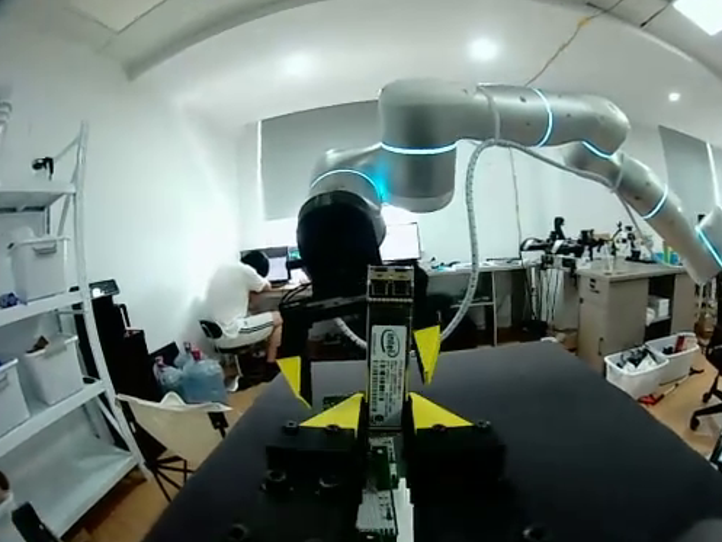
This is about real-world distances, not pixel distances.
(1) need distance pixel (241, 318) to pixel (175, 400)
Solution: 3.8 feet
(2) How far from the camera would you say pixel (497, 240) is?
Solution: 9.2 feet
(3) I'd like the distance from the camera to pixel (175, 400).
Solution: 3.6 feet
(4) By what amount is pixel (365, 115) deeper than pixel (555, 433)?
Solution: 8.7 feet
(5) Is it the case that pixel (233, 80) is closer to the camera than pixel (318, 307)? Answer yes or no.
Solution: No
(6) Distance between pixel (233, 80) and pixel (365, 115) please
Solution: 4.7 feet
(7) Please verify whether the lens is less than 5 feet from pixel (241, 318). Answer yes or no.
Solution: No
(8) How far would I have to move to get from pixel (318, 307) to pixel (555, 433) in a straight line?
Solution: 1.2 feet
